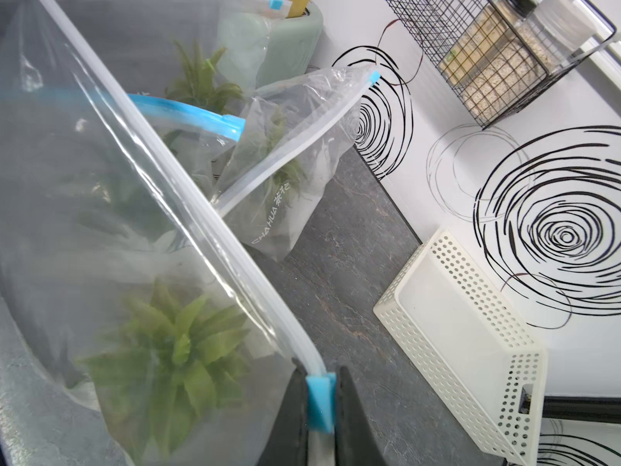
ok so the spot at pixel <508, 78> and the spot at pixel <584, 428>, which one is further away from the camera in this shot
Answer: the spot at pixel <584, 428>
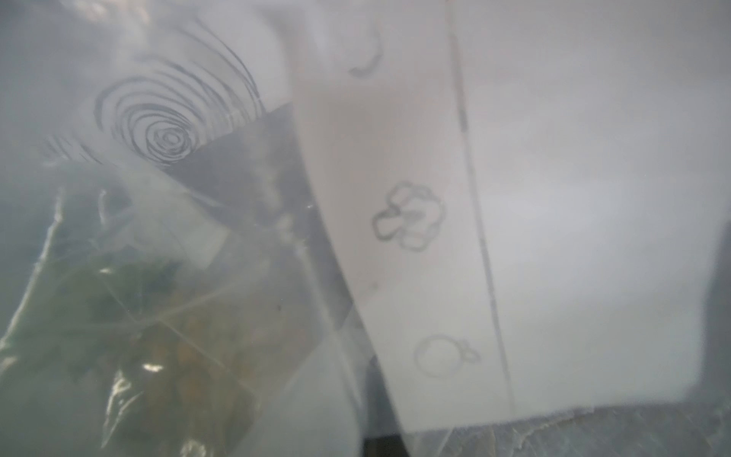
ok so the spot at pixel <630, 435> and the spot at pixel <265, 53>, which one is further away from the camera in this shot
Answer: the spot at pixel <265, 53>
